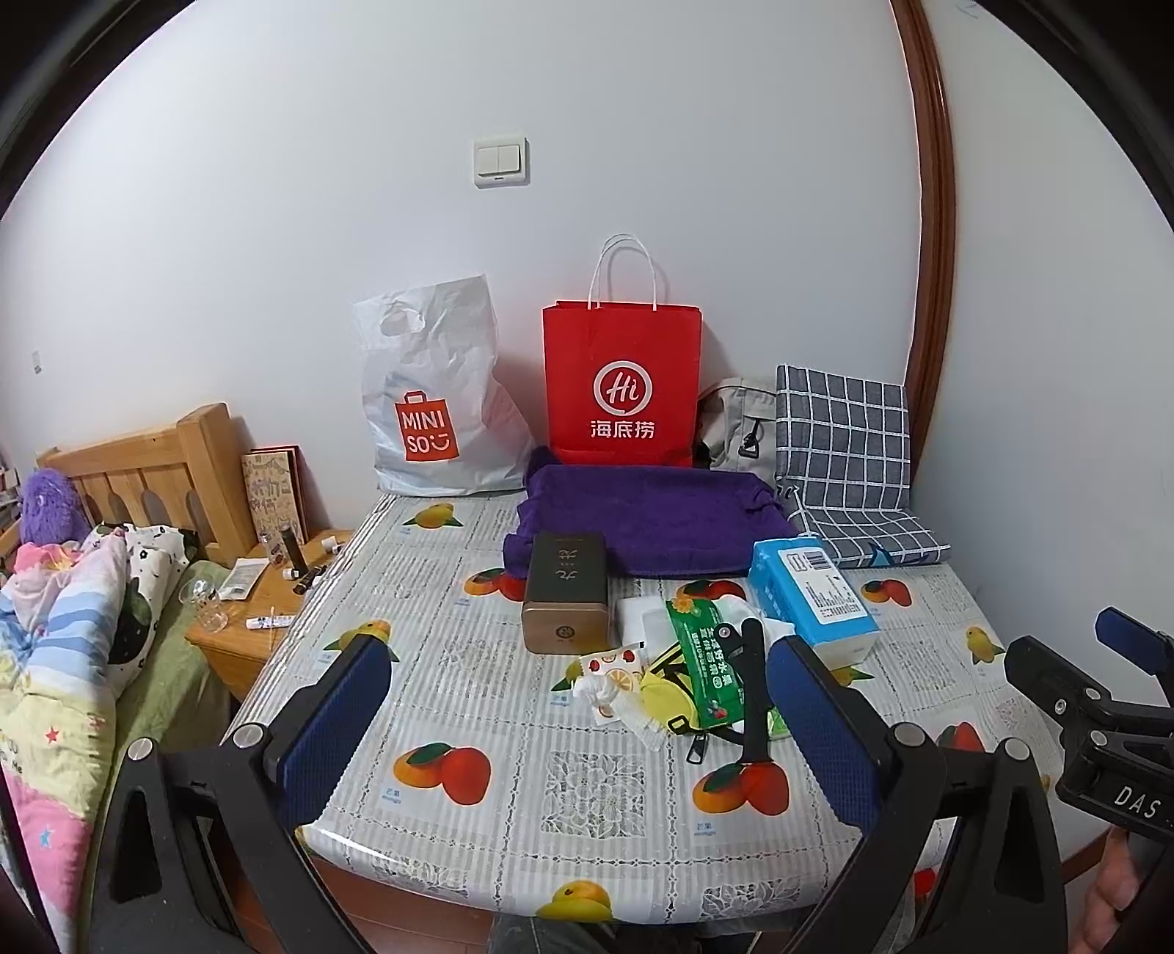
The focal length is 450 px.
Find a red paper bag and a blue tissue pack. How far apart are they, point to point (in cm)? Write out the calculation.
Red paper bag: pixel (621, 365), depth ≈ 62.6 cm
Blue tissue pack: pixel (797, 584), depth ≈ 42.6 cm
Difference in the image plane ≈ 32.9 cm
Depth difference = 62.6 − 42.6 = 20.0 cm
Total distance = √(difference in the image plane² + depth difference²) = √(32.9² + 20.0²) = 38.5 cm
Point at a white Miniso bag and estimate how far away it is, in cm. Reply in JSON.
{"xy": [450, 432], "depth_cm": 59.5}
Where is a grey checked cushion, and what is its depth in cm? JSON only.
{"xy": [841, 432], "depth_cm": 60.7}
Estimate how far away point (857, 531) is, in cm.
56.9
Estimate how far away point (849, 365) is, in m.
0.722
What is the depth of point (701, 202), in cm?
59.4
